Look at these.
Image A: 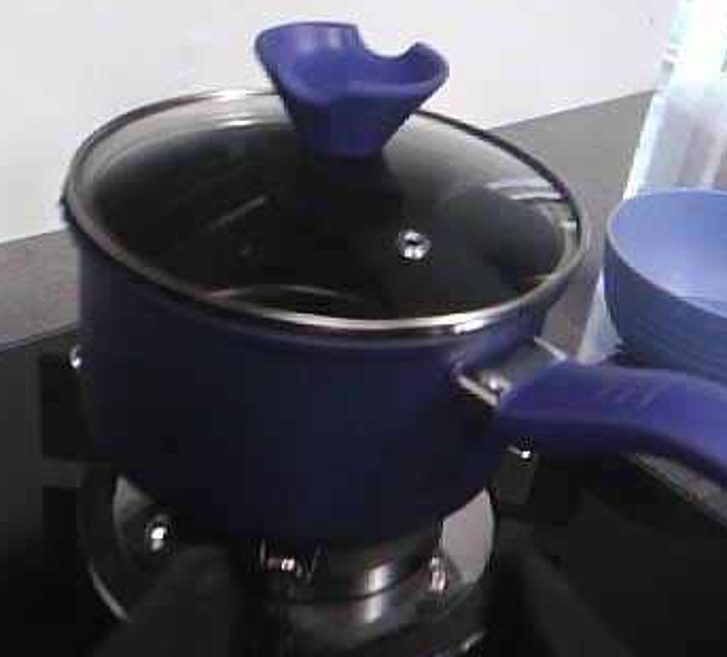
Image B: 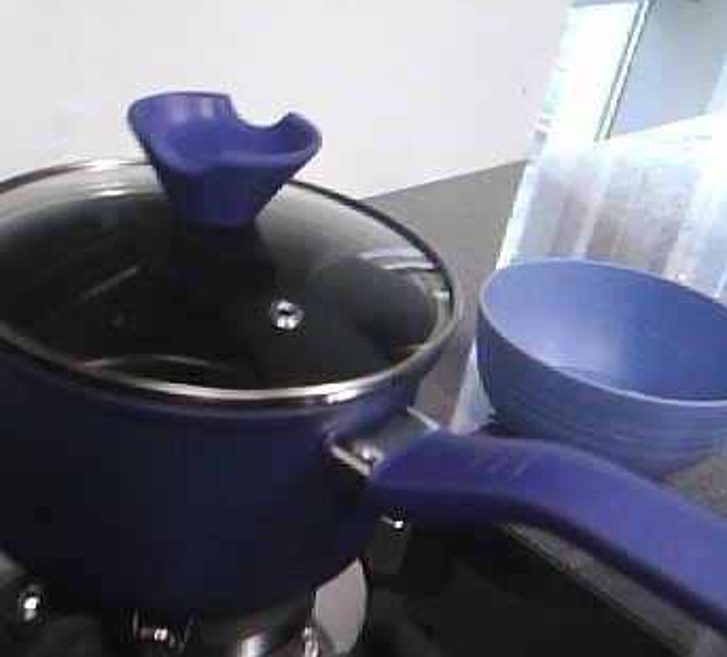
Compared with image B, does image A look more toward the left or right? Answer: Left
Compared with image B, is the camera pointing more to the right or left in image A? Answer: Left
